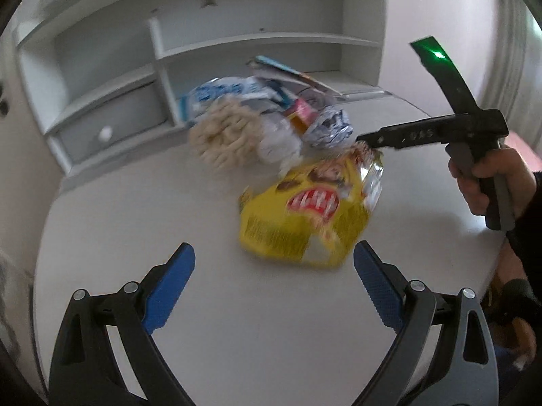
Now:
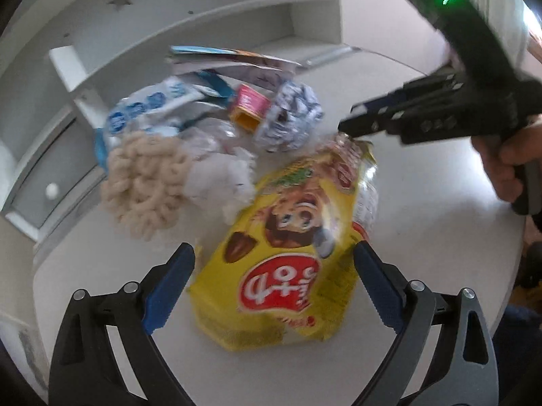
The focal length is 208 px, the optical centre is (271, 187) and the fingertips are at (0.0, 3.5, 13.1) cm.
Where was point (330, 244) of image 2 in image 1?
[346, 193]
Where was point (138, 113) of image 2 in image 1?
[221, 93]
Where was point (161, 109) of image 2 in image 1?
[239, 96]
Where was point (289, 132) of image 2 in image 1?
[328, 136]
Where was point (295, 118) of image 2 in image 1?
[333, 128]
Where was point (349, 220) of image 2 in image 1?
[360, 189]
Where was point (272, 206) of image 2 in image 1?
[313, 168]
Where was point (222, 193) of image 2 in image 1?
[284, 153]
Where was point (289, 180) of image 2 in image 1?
[326, 157]
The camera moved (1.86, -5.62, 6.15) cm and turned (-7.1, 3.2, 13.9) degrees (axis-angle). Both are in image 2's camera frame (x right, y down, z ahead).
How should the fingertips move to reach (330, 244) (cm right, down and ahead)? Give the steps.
In image 1: (346, 193)
Lens distortion: small
Corrected for the turn = (346, 193) rotated by (7.1, -3.2, -13.9) degrees = (330, 151)
Parallax in y = 151 - 244 = -93 px
Pixels from centre = 151 - 187 = -36 px
Depth = (focal length × move down - pixels from centre × move ahead) / parallax = (208 × (-5.62) - (-36) × 6.15) / (-93) = (-1168.96 - (-221.4)) / (-93) = -947.56 / (-93) = 10.2 cm
Right of the camera ≈ 3.0 cm
Down from the camera ≈ 3.0 cm
Offset = (right, down, depth) - fingertips = (3.0, 3.0, 10.2) - (0.0, 3.5, 13.1) = (3.0, -0.5, -2.9) cm
If I closed now, would that point be between the fingertips? maybe
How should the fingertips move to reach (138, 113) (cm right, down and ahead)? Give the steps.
In image 1: (221, 93)
Lens distortion: too large to triangulate
Depth ≈ 15.1 cm
Right of the camera ≈ -12.0 cm
Down from the camera ≈ -6.6 cm
Offset = (right, down, depth) - fingertips = (-12.0, -6.6, 15.1) - (0.0, 3.5, 13.1) = (-12.0, -10.1, 2.0) cm
If I closed now, would that point be between the fingertips? no
